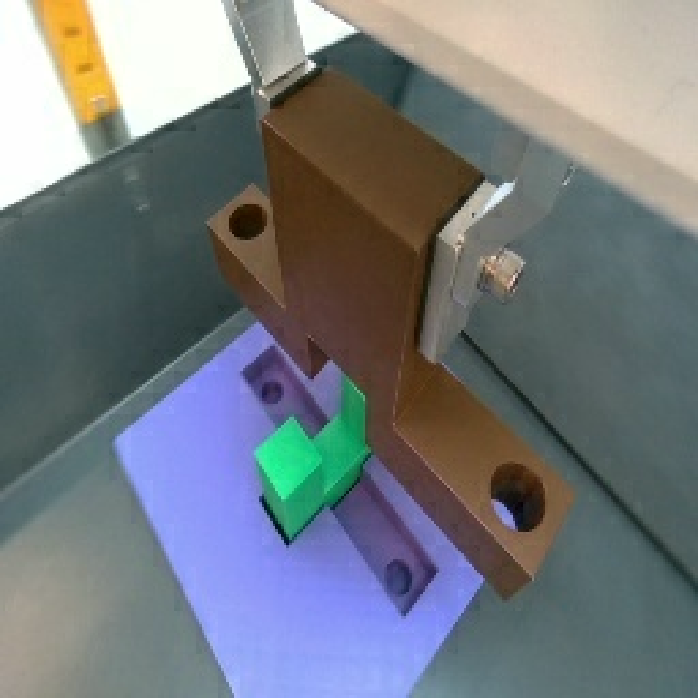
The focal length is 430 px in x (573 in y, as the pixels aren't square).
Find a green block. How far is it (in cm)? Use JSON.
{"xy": [290, 462], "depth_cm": 25.4}
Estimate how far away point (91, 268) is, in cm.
33.3
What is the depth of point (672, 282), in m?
0.33
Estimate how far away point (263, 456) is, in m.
0.26
